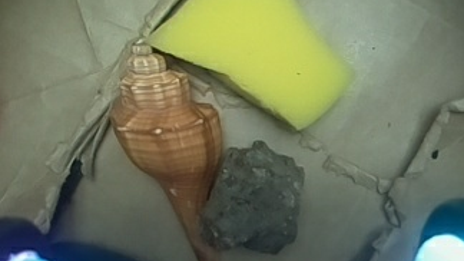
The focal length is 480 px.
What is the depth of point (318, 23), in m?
0.17
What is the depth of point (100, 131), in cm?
16.8
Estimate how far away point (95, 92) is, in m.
0.17
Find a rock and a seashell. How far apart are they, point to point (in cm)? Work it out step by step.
Rock: at (251, 210), depth ≈ 14.7 cm
Seashell: at (169, 132), depth ≈ 14.5 cm
Offset in the image plane ≈ 3.5 cm
Depth offset = 14.7 − 14.5 = 0.2 cm
Total distance = √(offset in the image plane² + depth offset²) = √(3.5² + 0.2²) = 3.5 cm
